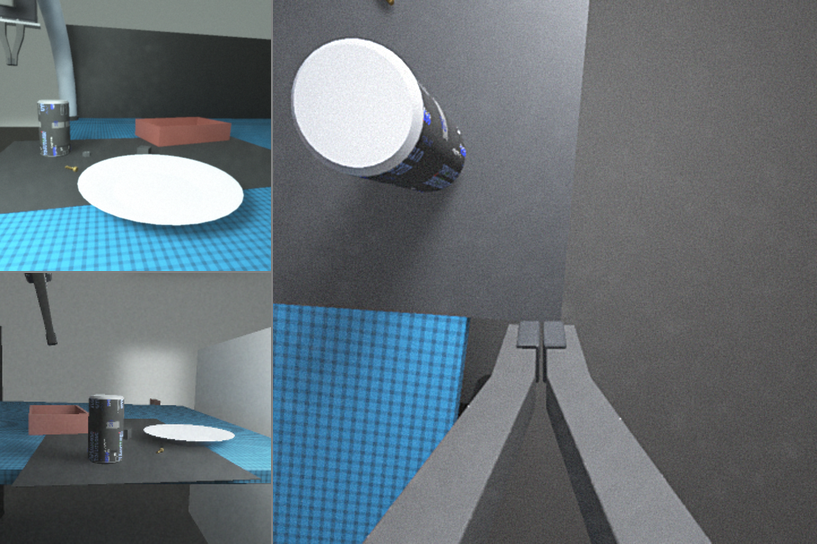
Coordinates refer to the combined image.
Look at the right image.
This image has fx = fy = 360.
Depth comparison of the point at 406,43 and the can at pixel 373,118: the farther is the point at 406,43.
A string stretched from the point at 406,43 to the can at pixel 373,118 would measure 15.3 centimeters.
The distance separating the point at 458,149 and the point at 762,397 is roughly 122.1 centimeters.
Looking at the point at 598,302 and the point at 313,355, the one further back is the point at 598,302.
